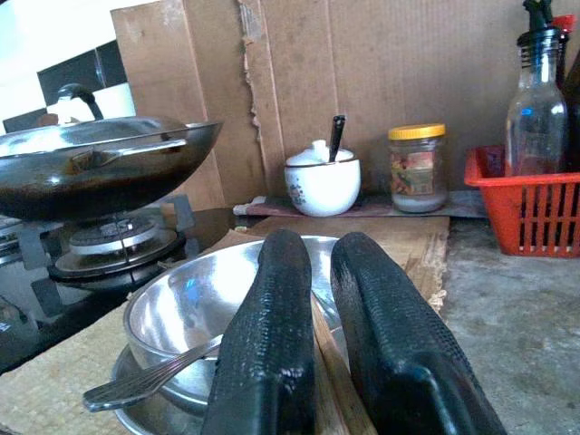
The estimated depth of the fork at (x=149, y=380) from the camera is 5 in.
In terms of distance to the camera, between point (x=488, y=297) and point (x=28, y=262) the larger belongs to point (x=28, y=262).
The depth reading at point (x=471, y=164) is 16 in.
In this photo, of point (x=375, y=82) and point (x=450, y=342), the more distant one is point (x=375, y=82).
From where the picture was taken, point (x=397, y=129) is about 20 in away.
